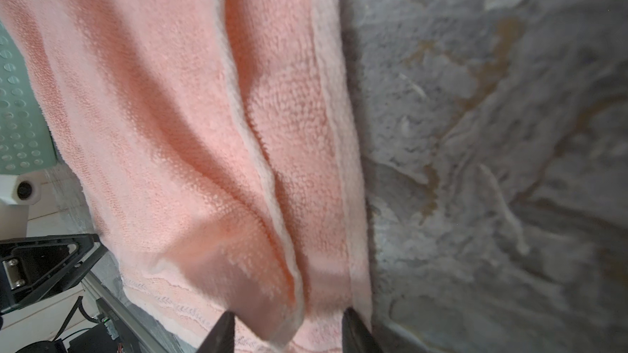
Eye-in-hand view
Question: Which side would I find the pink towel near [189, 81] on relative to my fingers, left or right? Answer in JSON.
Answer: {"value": "left"}

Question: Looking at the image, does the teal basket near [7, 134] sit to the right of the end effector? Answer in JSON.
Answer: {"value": false}

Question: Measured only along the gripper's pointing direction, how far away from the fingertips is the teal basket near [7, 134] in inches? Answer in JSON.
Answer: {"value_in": 9.6}

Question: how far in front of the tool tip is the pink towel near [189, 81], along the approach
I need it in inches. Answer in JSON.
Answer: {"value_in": 1.4}

